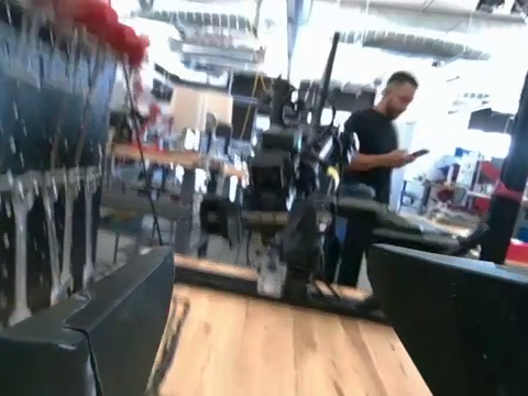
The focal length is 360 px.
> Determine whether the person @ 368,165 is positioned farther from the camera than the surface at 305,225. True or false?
True
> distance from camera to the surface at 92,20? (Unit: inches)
11 inches
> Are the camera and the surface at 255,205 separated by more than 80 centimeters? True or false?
False
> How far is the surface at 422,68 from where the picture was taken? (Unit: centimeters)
458 centimeters
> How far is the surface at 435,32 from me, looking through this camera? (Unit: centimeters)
414 centimeters
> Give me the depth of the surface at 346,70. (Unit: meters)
4.62 meters
